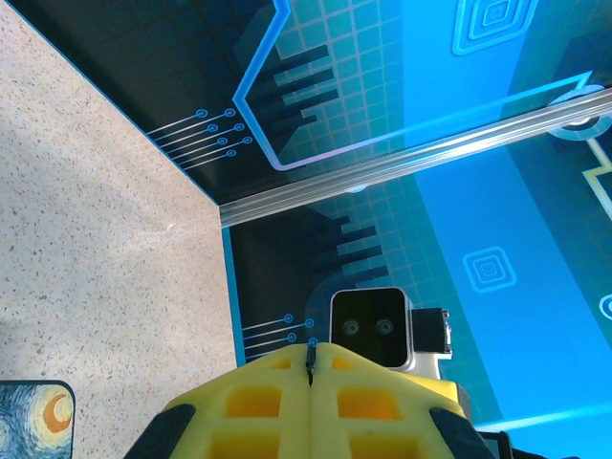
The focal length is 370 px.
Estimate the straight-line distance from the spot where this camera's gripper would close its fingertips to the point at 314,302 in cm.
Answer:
65.0

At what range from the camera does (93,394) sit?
332 mm

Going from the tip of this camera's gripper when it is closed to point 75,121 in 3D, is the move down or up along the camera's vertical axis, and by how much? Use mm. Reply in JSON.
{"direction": "up", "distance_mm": 154}

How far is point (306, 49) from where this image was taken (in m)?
0.518

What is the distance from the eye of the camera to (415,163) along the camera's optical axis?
0.774 metres

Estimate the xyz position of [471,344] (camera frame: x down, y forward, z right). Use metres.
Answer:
(0.198, 0.634, 0.284)

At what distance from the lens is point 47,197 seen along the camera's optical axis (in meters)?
0.343

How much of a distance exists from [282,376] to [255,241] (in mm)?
751

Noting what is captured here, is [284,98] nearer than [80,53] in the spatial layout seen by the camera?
No

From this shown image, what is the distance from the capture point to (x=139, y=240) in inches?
18.48

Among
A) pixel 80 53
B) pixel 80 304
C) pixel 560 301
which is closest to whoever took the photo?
pixel 80 304

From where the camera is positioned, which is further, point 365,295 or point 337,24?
point 337,24

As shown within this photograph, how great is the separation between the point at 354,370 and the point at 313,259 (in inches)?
27.29

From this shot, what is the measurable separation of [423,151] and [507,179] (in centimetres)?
17.1

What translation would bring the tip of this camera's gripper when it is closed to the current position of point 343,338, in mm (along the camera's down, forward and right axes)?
(25, 107, 19)

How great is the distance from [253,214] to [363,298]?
0.637 metres

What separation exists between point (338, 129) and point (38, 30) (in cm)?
45.0

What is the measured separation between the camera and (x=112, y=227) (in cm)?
42.4

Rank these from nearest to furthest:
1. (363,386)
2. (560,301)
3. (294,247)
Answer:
(363,386)
(560,301)
(294,247)

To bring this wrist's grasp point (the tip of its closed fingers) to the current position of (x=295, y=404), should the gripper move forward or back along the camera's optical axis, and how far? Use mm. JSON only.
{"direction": "back", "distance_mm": 30}

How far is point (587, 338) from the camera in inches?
23.27

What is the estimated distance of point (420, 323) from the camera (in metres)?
0.192

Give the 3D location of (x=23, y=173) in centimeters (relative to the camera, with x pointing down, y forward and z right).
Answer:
(-4.9, 32.5, -24.9)

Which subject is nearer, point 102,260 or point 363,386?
point 363,386

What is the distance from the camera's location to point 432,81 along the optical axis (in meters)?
0.621

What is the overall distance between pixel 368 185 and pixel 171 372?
528 mm

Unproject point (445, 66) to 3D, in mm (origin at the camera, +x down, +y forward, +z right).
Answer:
(-262, 597, 225)
